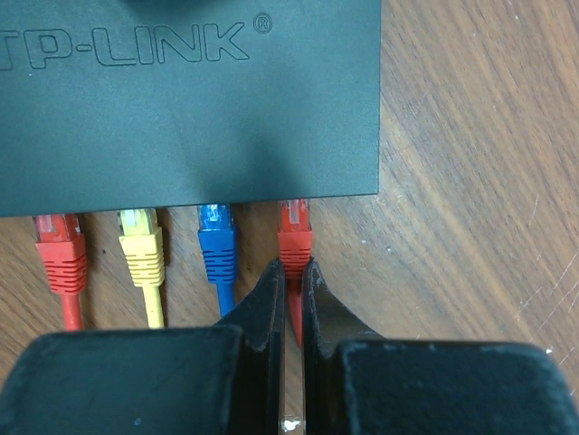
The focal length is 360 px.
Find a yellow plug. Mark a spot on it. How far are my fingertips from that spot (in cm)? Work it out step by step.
Where the fingertips would meet: at (293, 266), depth ≈ 14.9 cm
Yellow plug: at (141, 239), depth ≈ 13.1 cm
Ahead = object depth − fingertip depth = 13.1 − 14.9 = -1.8 cm
Right of the fingertips ≈ -5.6 cm
Down from the fingertips ≈ -1.2 cm
Total distance = √(ahead² + right² + down²) = √((-1.8)² + (-5.6)² + (-1.2)²) = 6.0 cm
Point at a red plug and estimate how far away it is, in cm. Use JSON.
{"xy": [61, 245], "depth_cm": 12.8}
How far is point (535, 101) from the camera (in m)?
0.140
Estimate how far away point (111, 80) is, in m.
0.106
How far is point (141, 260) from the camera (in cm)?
13.4
